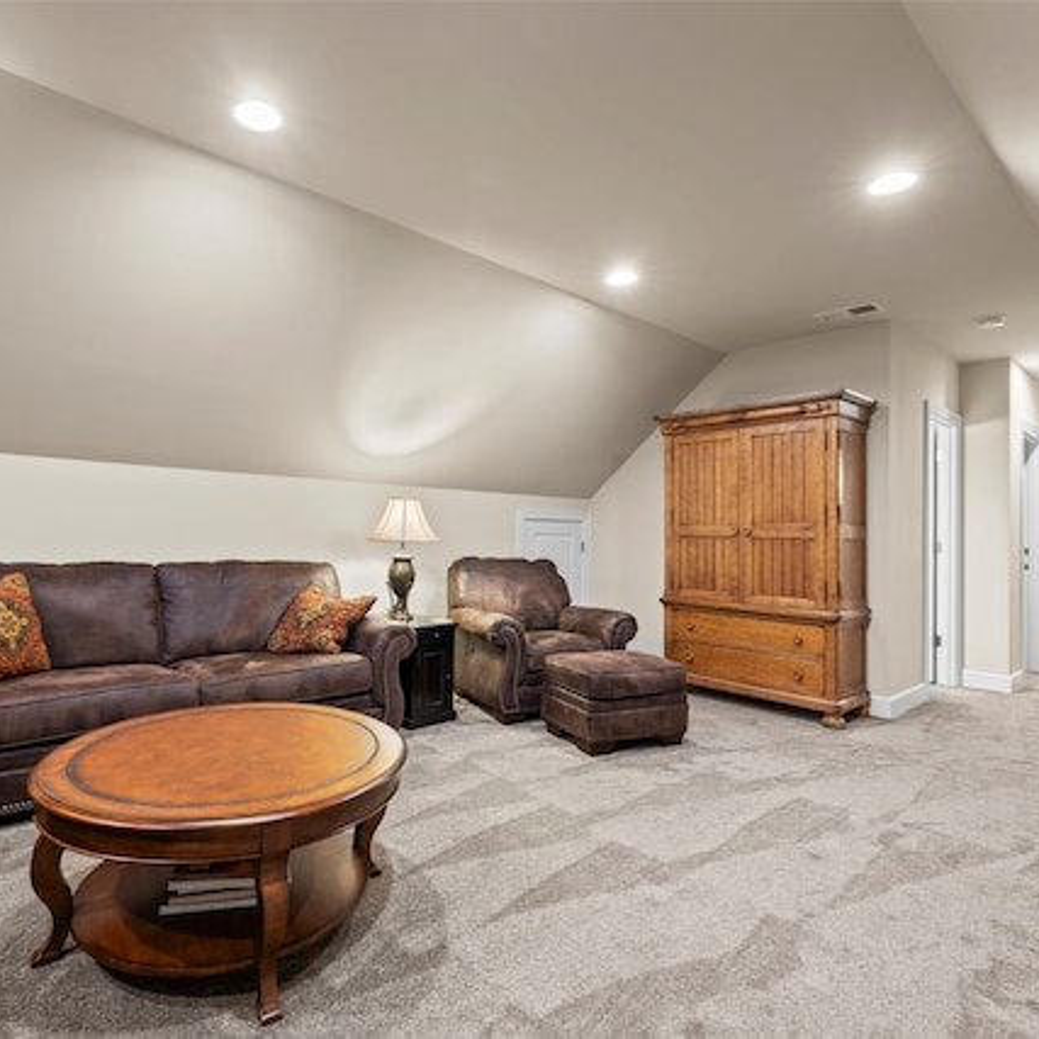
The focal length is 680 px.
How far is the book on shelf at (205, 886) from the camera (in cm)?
187.2
